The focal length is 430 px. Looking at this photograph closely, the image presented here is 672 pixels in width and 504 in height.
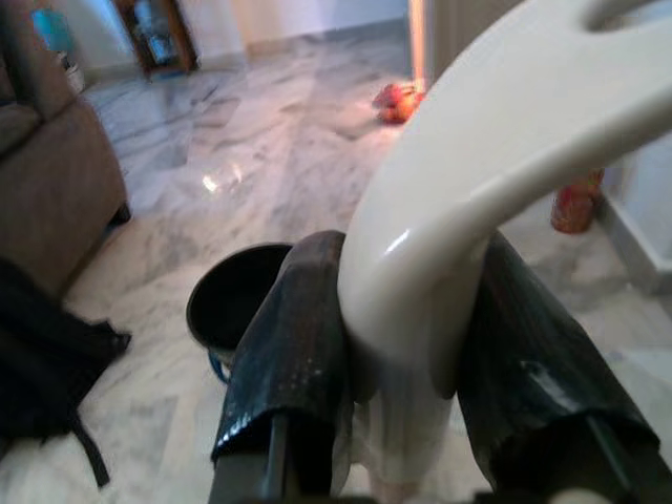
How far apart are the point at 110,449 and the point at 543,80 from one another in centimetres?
108.5

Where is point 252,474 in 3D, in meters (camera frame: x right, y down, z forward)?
(-0.017, 0.047, 0.086)

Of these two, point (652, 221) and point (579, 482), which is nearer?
point (579, 482)

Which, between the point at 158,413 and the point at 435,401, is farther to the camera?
the point at 158,413

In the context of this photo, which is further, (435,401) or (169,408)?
(169,408)

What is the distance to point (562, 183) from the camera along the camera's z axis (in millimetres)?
76

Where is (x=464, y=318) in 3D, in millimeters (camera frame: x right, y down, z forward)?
(19, 11, 65)

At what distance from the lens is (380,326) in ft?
0.202

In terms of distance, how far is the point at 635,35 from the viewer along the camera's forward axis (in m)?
0.061

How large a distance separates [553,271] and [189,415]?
35.90 inches

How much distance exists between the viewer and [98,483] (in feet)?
2.821

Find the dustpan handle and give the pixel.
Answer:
[473,201]

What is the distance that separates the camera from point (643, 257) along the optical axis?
0.940 m

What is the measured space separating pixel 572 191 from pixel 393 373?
1141 mm

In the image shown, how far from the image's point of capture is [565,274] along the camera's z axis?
3.354 feet

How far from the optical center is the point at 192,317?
0.797 metres

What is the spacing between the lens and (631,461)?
0.244 feet

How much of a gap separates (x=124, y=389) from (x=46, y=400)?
15.2 centimetres
